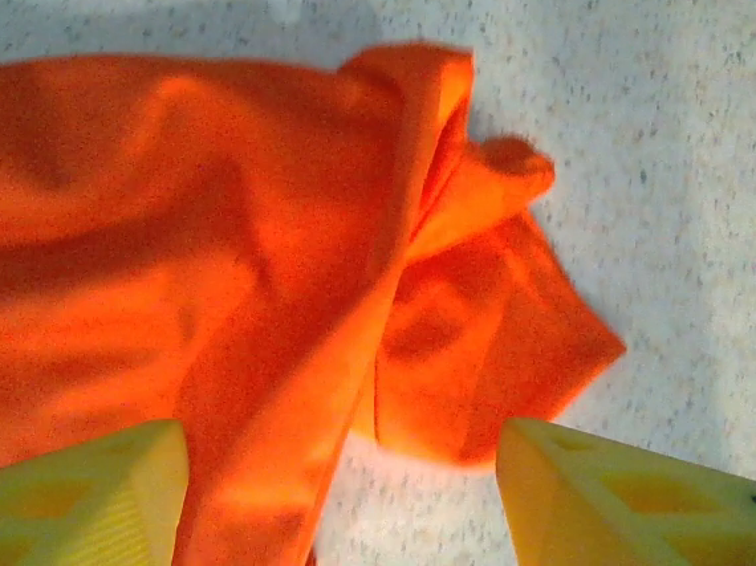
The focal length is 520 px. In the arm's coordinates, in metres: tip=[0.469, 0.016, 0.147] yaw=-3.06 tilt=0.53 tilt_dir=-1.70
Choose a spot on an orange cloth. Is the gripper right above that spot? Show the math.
Orange cloth: at (276, 257)
Where the gripper would land: (316, 383)
Error right in the picture ≈ -0.012 m
Error up in the picture ≈ 0.039 m
Picture right, in the arm's axes = (cos(yaw), sin(yaw)) = (cos(-3.06), sin(-3.06)) = (-0.997, -0.082)
Picture up, in the arm's axes = (-sin(yaw), cos(yaw)) = (0.082, -0.997)
Move = error right · picture right + error up · picture up = -0.012 · (-0.997, -0.082) + 0.039 · (0.082, -0.997) = (0.015, -0.038) m
Target = tip + move = (0.469, 0.016) + (0.015, -0.038) = (0.484, -0.022) m
Length of the move = √(0.015² + (-0.038)²) = 0.041 m
Lined up (within 0.02 m)? 0.041 ≥ 0.02, so no
